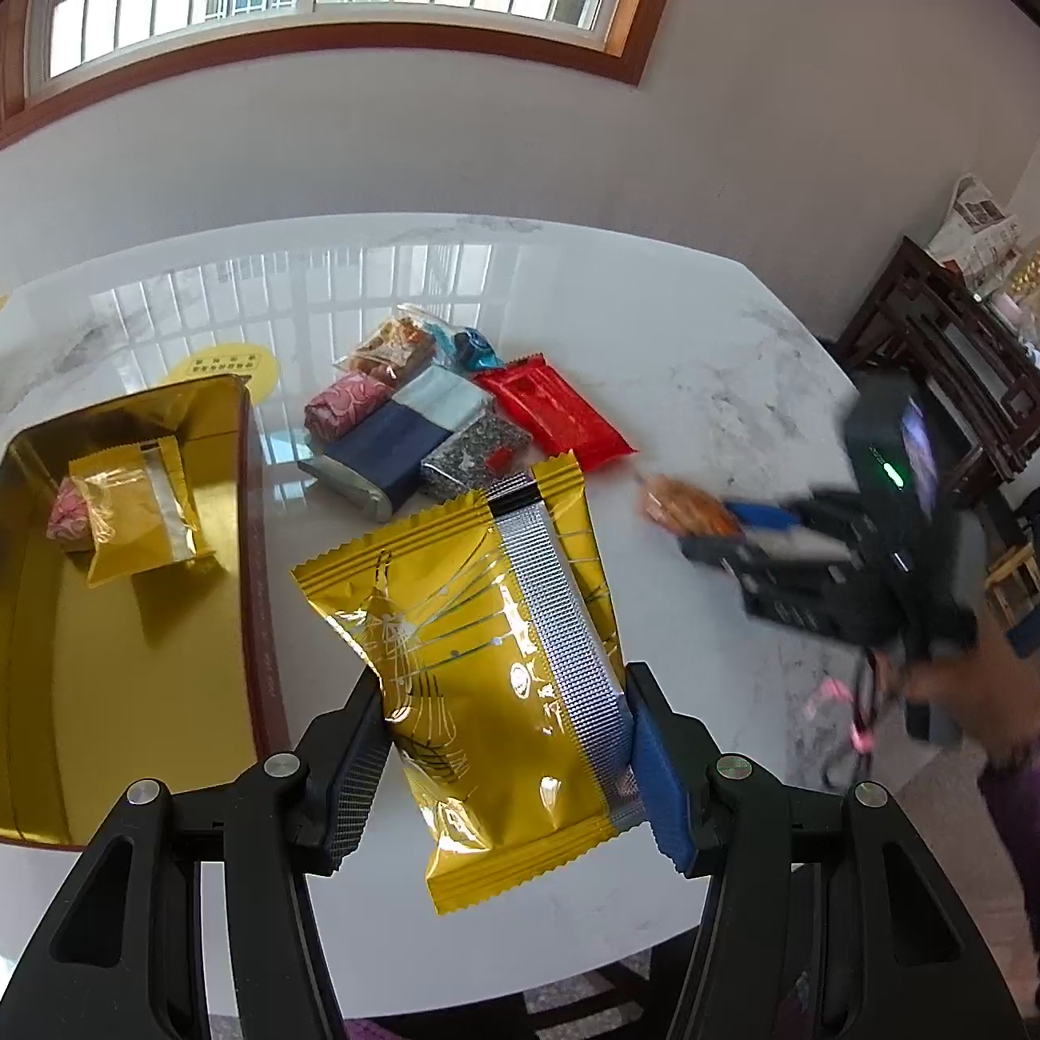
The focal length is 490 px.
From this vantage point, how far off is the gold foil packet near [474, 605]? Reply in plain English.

About 106 mm from the camera.

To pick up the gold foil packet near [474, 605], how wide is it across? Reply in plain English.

That'd be about 53 mm.

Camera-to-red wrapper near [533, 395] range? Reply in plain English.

I'd say 317 mm.

